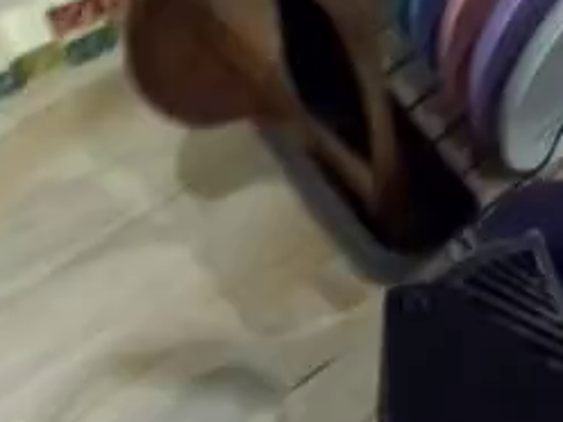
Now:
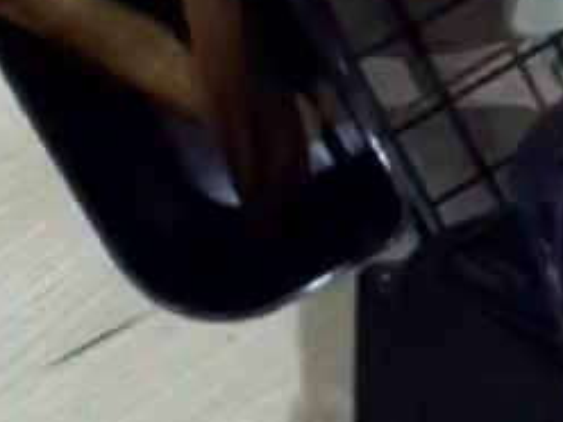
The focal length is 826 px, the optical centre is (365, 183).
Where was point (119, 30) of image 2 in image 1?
[350, 161]
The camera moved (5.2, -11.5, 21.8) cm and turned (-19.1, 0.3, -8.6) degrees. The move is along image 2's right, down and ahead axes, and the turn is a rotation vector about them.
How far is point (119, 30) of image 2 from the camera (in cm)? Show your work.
Match in image 1: (350, 161)
Lens distortion: small
Corrected for the turn = (350, 161) rotated by (19.1, -0.3, 8.6) degrees = (370, -129)
Disparity in x = 370 - 119 = 251 px
Pixels from centre = 370 - 365 = 5 px
Depth = (focal length * move right - pixels from centre * move ahead) / disparity = (826 * 5.2 - 5 * 21.8) / 251 = (4295.2 - 109) / 251 = 4186.2 / 251 = 16.7 cm
